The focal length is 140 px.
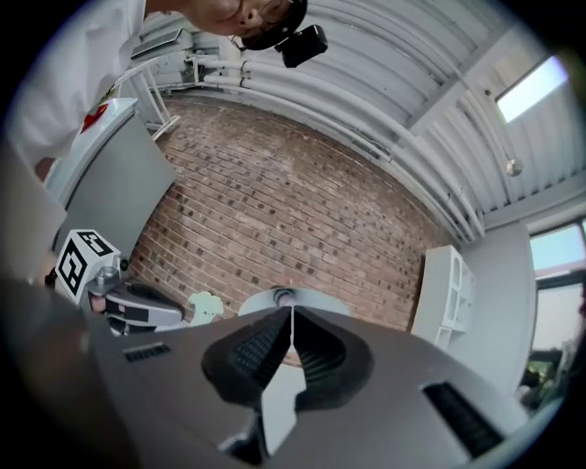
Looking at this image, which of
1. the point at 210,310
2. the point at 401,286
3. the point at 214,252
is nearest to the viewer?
the point at 210,310

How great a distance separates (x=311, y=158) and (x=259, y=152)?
41.0 cm

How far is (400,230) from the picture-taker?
106.2 centimetres

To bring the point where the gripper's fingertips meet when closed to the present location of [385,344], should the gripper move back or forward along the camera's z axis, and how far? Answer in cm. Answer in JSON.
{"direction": "back", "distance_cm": 6.1}

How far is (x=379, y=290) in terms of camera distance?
0.89 metres

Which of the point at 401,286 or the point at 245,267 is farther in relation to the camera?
the point at 401,286

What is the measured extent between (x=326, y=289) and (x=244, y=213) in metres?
0.68

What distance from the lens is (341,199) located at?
3.223 feet

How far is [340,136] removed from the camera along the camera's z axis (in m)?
1.17

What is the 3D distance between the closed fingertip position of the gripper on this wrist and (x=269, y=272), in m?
0.69

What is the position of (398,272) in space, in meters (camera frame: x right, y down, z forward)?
(0.861, 0.299, 0.961)

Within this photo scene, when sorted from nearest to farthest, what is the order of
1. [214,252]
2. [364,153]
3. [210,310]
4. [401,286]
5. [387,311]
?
[210,310], [214,252], [387,311], [401,286], [364,153]

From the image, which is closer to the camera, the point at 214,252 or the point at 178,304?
the point at 178,304

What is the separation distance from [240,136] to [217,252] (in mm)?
928

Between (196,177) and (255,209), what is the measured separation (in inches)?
19.31

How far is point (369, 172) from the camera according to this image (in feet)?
3.72

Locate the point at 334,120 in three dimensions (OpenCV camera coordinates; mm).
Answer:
(347, -988, 954)

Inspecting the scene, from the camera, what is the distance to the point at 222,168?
2.774ft

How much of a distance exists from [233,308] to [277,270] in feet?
1.09

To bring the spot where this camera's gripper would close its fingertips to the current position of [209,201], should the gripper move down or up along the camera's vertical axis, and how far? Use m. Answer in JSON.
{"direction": "up", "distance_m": 0.268}

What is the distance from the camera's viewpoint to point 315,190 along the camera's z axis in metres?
0.95

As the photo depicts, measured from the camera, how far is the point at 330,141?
1124 mm

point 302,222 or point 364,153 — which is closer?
point 302,222

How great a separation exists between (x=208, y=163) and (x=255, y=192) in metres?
0.44

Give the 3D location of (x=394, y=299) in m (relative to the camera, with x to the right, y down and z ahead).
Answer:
(0.794, 0.499, 0.902)

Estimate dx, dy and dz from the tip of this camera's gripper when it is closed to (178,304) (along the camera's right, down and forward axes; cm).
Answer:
(-15.9, 4.5, 4.6)

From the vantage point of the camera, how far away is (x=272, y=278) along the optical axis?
2.510 feet
